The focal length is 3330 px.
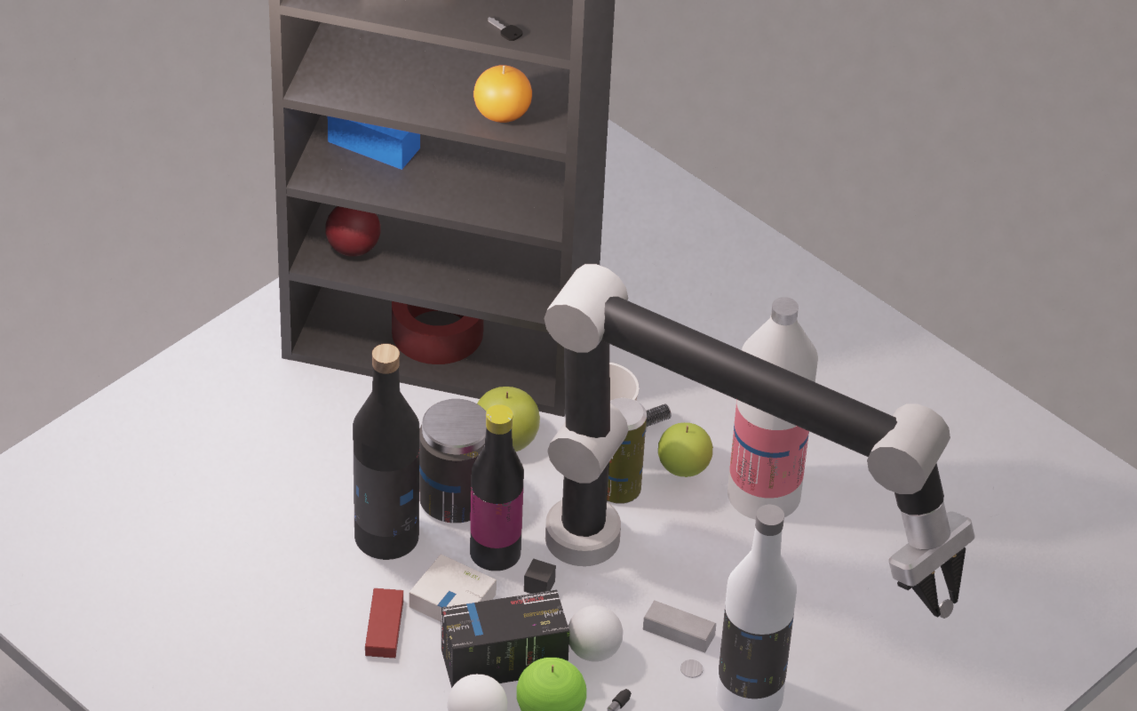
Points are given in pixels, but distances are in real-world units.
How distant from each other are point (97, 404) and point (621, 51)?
2064 millimetres

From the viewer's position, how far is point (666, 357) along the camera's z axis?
11.855 feet

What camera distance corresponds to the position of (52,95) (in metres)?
5.763

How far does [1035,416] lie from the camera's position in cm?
408.5

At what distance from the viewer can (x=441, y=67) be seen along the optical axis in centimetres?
386.1

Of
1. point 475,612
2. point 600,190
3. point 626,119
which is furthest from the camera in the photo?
point 626,119

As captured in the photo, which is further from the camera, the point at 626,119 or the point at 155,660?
the point at 626,119

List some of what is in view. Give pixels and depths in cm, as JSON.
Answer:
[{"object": "bottle", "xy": [767, 437], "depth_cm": 384.7}, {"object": "block", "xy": [384, 623], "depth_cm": 378.9}]

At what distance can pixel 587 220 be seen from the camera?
392.7 cm

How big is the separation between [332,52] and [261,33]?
2059 millimetres

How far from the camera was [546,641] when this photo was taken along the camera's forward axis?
12.208 feet

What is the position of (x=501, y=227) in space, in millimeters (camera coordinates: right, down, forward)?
(-78, -149, 3872)

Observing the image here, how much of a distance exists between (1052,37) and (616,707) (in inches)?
101.45

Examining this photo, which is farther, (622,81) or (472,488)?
(622,81)

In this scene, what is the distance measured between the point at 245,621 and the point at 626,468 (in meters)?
0.481

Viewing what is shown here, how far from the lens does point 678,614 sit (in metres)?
3.806

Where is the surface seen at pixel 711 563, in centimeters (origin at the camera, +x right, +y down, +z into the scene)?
(16.8, 24.3, 389.6)

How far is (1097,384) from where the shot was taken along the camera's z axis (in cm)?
535.0
